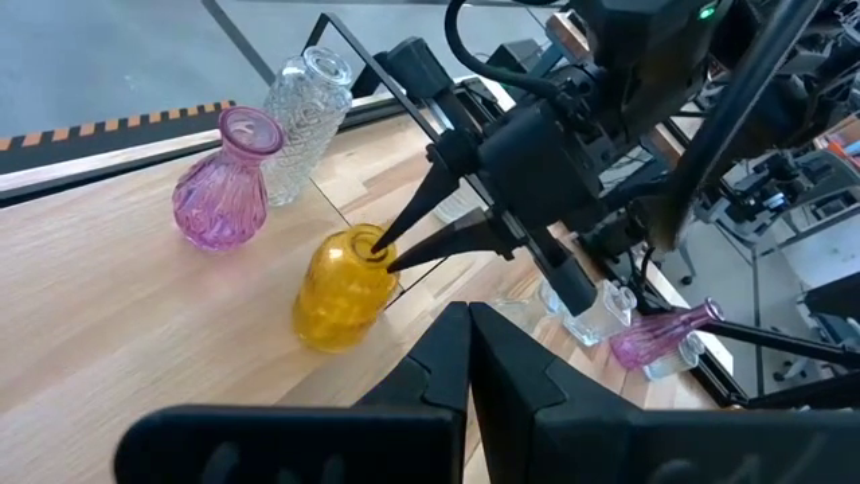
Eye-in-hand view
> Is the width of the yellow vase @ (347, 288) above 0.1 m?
No.
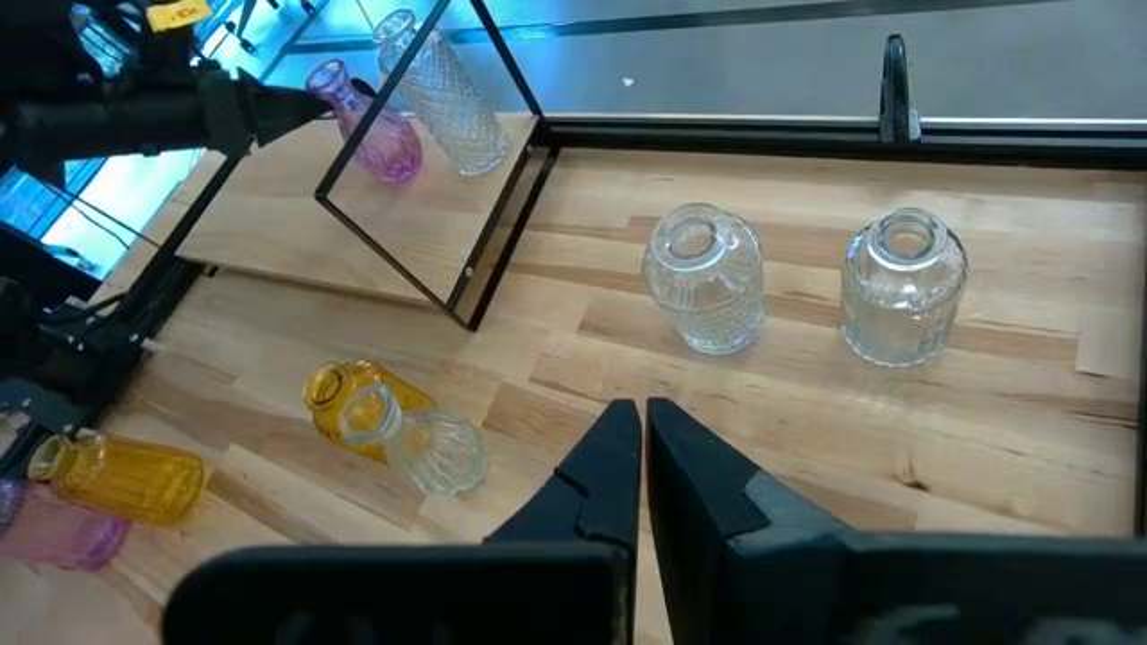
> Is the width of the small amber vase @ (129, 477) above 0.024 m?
Yes.
